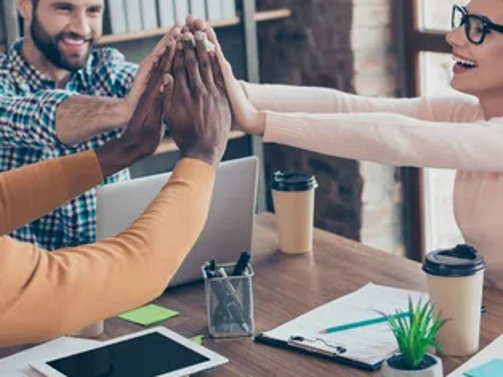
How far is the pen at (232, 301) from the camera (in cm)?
175.7
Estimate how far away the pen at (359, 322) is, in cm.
174.2
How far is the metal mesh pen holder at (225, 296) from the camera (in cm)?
175.9
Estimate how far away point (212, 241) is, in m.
2.020
